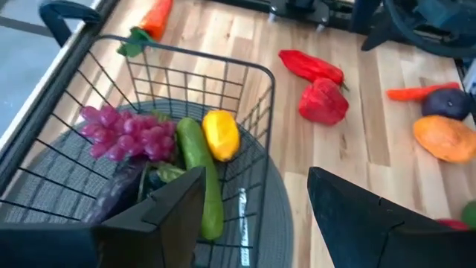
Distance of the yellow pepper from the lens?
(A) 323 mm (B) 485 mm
(A)
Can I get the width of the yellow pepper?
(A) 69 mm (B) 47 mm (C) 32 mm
(B)
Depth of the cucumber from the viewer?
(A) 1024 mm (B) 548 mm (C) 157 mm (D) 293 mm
(D)
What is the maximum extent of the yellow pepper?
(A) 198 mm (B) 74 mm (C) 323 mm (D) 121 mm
(B)
